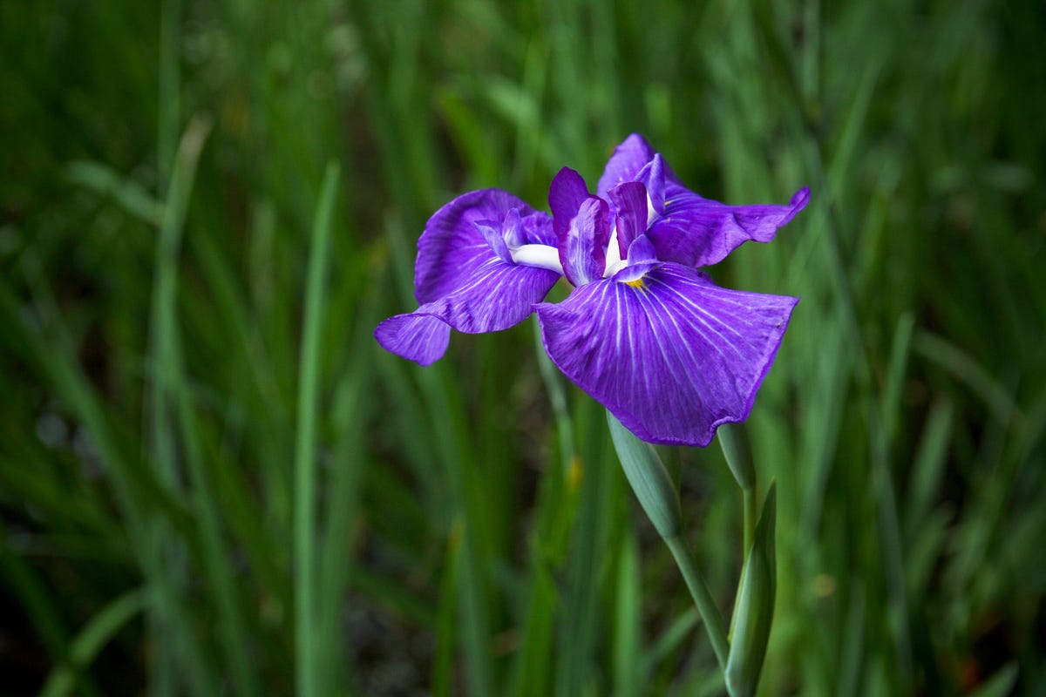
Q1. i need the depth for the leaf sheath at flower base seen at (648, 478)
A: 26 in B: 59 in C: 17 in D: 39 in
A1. C: 17 in

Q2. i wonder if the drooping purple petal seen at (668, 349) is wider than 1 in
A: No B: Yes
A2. B: Yes

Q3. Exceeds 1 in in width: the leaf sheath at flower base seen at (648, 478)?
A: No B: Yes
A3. A: No

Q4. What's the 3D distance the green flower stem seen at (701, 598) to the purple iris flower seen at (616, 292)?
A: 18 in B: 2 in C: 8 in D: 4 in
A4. D: 4 in

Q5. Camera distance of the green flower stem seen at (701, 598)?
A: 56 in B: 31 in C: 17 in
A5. C: 17 in

